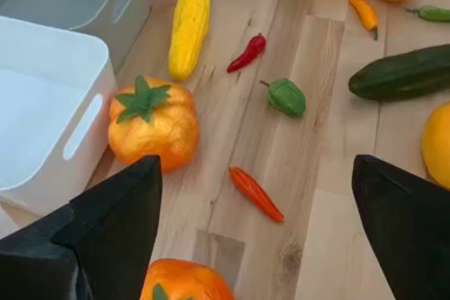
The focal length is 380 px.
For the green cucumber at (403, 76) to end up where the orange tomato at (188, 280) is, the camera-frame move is 7 in to the left, 5 in down and 5 in back.
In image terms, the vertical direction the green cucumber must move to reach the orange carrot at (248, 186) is down.
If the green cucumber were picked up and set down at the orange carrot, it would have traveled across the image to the left.
